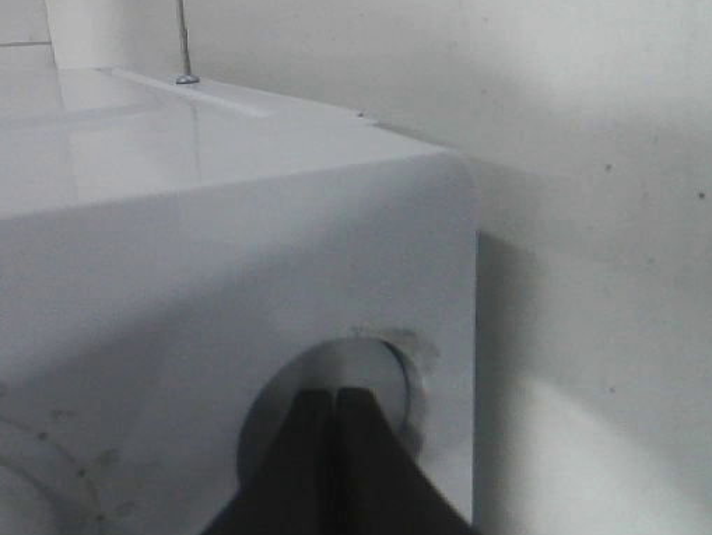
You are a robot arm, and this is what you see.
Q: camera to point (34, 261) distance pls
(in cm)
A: The depth is 8.7 centimeters.
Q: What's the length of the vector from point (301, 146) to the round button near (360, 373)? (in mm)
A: Roughly 41 millimeters in a straight line.
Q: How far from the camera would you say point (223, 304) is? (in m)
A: About 0.100 meters.
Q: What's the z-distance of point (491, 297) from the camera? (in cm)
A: It's 14.5 centimeters away.
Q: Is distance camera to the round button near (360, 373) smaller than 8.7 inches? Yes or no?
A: yes
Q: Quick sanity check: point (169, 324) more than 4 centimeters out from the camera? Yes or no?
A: yes
